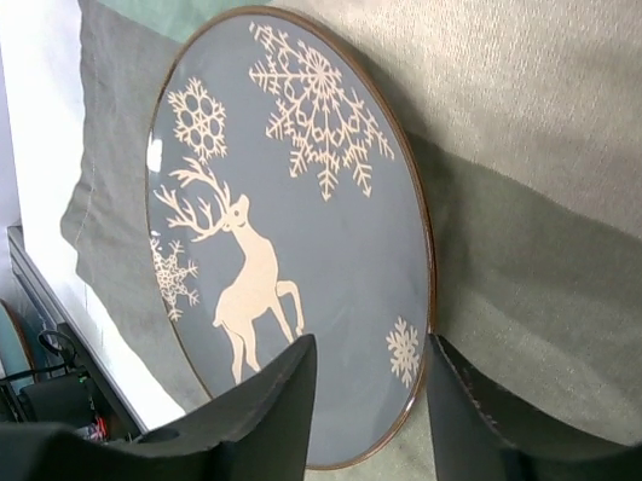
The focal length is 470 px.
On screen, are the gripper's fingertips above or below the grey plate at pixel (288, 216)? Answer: below
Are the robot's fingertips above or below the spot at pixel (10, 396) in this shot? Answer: above
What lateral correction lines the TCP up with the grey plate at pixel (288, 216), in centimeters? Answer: left 4.0 centimetres
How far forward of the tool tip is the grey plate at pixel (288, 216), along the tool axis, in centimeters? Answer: 9.4 centimetres
